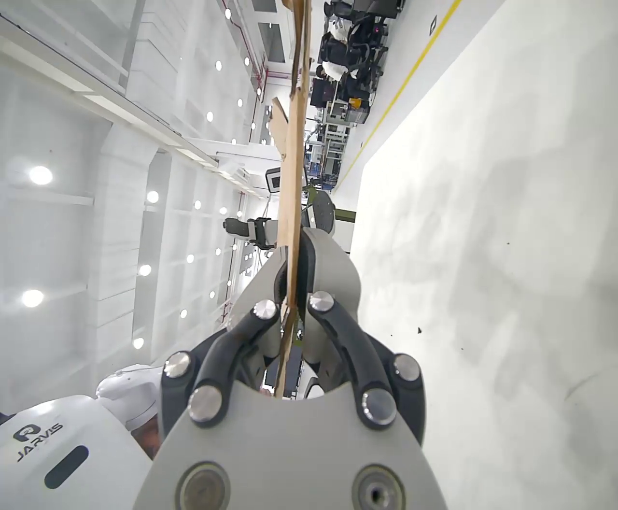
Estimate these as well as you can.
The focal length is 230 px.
- pixel (206, 173) further from lens than pixel (170, 463)
Reply YES or NO.
= YES
- More than 330 centimeters between the camera and pixel (268, 73)? Reply YES or NO.
= YES
- Pixel (215, 218) vs pixel (203, 384), which is nearer the lens?
= pixel (203, 384)
- Which has the larger distance to the camera, pixel (226, 114) or pixel (429, 75)?
= pixel (226, 114)
- Measure pixel (203, 384) to pixel (226, 114), straight line. I need it in centimetres.
= 686
